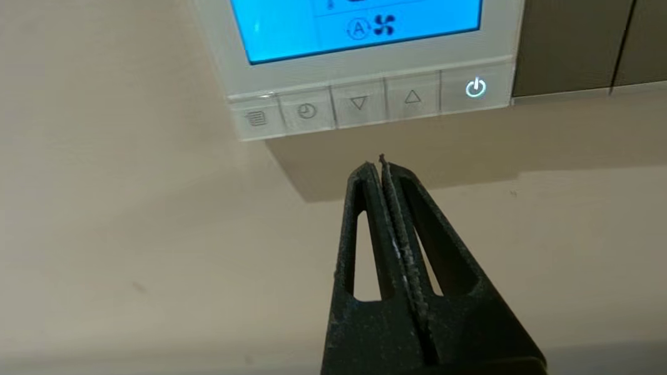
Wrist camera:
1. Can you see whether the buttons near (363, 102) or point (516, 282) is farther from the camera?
point (516, 282)
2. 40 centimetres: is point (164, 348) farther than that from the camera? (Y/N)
N
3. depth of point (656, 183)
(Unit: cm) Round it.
16
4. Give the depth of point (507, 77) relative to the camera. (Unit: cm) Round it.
11
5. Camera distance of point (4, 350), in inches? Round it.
10
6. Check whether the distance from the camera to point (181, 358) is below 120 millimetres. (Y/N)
N
